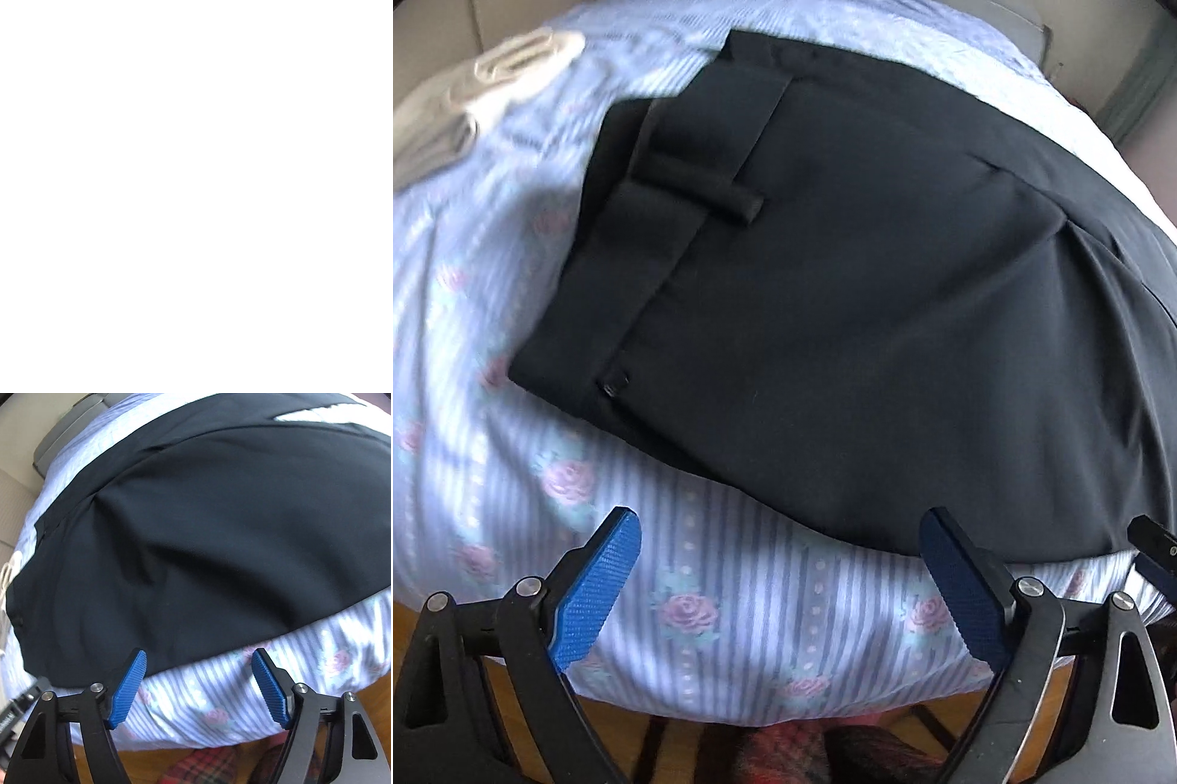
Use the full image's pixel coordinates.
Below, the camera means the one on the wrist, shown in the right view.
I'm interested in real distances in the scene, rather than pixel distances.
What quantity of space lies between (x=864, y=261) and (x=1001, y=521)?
12.4 cm

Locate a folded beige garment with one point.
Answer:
[452, 114]

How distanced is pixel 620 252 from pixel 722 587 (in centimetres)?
13.5

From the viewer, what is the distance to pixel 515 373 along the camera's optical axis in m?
0.120

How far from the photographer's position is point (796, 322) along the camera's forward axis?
0.133m

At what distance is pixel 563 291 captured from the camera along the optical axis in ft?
0.408

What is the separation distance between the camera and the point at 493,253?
0.149 metres

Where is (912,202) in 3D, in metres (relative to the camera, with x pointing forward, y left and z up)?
(0.148, -0.058, 0.088)

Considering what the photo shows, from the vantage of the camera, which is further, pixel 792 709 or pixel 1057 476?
pixel 1057 476

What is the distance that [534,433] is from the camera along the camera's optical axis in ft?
0.426

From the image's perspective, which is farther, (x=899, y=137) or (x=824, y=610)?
(x=899, y=137)

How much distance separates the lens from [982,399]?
5.56 inches

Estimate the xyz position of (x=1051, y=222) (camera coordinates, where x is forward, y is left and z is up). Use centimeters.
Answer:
(17.0, -16.6, 10.8)

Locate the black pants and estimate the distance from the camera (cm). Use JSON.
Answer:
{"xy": [875, 314], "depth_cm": 13.9}

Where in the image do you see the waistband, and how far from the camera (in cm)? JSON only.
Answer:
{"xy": [639, 241], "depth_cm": 12.6}

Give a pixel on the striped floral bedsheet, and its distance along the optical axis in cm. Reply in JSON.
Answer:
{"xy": [724, 579], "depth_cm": 12.9}

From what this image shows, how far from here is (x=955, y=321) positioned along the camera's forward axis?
0.476 feet

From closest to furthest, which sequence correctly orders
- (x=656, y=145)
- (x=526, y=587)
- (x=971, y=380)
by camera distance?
(x=526, y=587) → (x=656, y=145) → (x=971, y=380)

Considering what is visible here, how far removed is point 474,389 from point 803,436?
0.152m

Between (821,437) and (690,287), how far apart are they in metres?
0.072

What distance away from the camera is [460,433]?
0.122 meters
